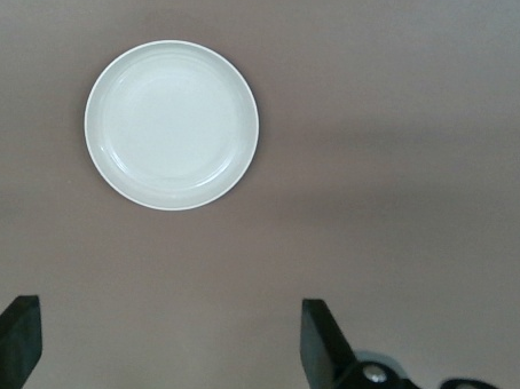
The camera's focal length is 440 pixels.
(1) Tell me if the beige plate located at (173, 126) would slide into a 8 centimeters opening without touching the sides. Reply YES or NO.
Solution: NO
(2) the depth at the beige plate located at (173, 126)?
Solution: 20.7 inches
